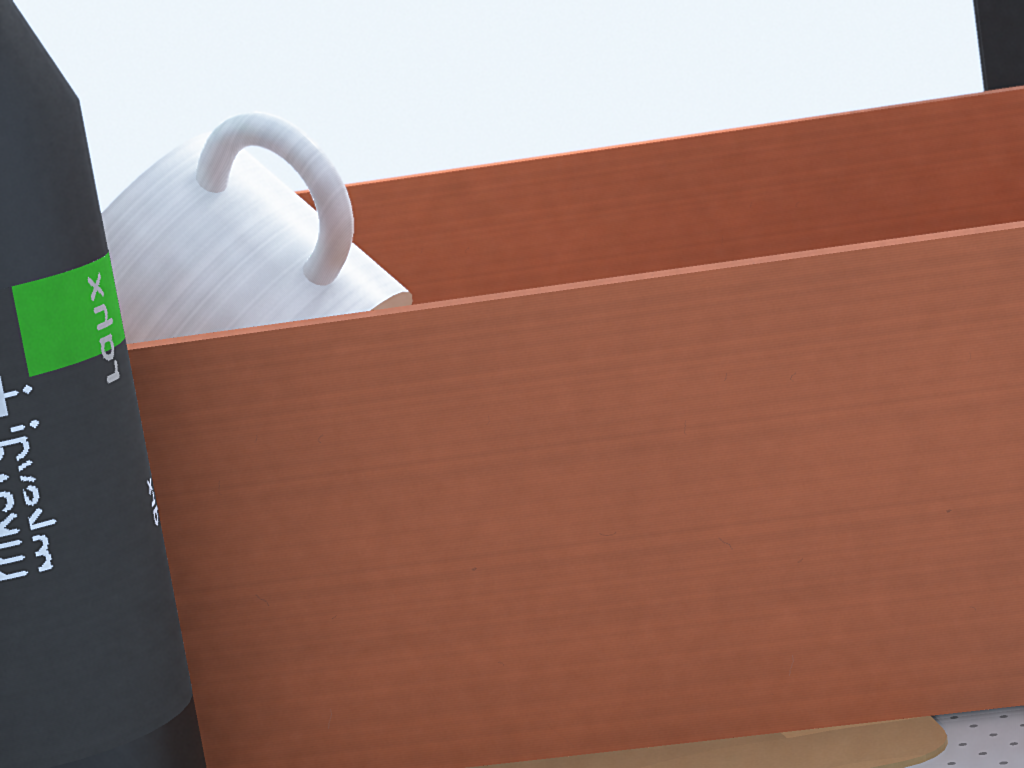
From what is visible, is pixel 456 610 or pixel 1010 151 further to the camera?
pixel 1010 151

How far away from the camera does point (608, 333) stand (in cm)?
64.3

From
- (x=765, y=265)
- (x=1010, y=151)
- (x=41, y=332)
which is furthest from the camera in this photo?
(x=1010, y=151)

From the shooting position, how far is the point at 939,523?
644 millimetres

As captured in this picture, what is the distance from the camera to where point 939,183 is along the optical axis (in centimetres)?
91.6

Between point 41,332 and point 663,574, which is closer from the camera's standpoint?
point 41,332

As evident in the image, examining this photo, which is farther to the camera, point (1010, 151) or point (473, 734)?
point (1010, 151)

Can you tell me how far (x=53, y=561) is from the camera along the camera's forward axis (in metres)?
0.591

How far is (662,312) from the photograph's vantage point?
641mm

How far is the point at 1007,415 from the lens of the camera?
2.089 feet

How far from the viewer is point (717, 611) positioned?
2.150 feet

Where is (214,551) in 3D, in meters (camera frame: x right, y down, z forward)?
(-0.076, 0.043, 0.667)

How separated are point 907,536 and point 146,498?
187mm

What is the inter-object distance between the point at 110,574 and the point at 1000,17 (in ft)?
1.702

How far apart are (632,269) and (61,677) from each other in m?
0.385

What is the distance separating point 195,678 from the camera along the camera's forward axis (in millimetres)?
675

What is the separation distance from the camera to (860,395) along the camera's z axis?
2.099 ft

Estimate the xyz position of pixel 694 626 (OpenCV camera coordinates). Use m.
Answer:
(0.046, 0.061, 0.657)

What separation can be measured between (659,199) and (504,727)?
0.307 meters

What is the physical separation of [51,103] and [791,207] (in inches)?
15.38

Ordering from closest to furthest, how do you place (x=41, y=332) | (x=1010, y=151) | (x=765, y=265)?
(x=41, y=332), (x=765, y=265), (x=1010, y=151)

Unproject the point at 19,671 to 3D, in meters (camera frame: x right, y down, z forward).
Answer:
(-0.112, 0.065, 0.592)
